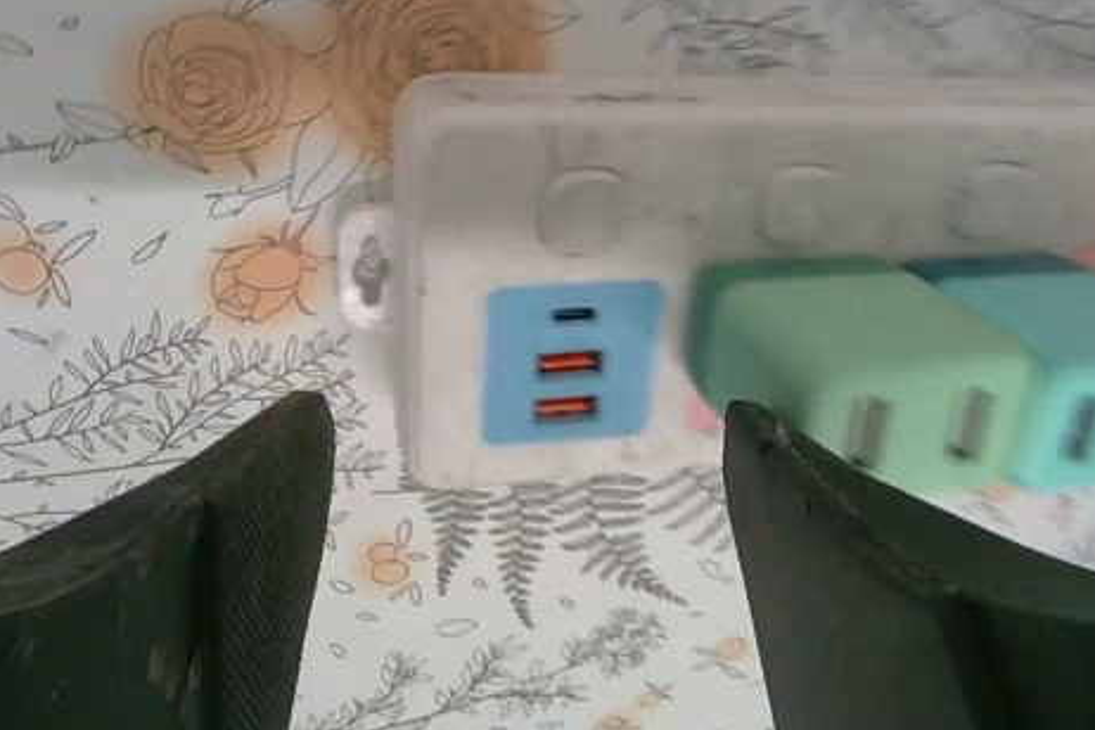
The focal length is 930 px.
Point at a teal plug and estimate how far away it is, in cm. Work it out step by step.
Location: (849, 349)
Endpoints: (698, 293), (1018, 426)
Span in pixels = √((1018 - 698)² + (426 - 293)²) = 347 px
True span ≈ 5.7 cm
Depth = focal length × true span / span in pixels = 930 × 5.7 / 347 = 15.3 cm
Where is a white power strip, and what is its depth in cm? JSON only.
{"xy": [534, 178], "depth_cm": 16.1}
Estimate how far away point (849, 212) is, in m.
0.177
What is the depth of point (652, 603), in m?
0.254
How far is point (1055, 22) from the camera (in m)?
0.203
